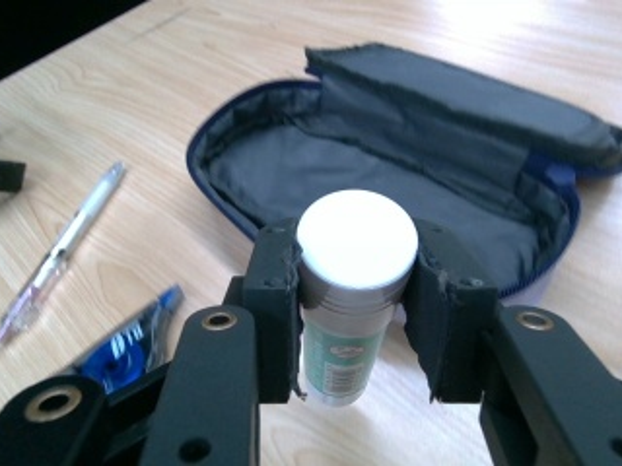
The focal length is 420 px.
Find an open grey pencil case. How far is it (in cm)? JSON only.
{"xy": [413, 175], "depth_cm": 26.6}
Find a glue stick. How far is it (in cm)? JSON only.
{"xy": [354, 239], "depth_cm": 9.1}
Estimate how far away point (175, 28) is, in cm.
47.0
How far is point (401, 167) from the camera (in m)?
0.272
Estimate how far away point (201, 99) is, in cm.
37.0
